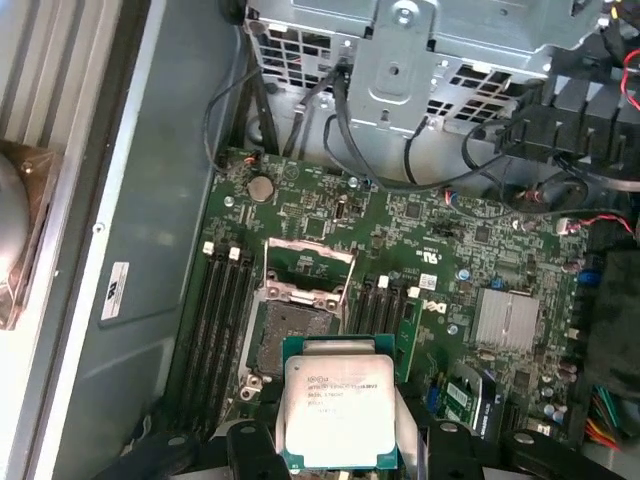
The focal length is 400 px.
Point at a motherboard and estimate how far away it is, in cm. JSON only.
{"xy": [307, 252], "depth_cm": 31.7}
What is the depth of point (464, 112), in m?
0.313
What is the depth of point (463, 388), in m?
0.261
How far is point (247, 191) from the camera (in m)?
0.317
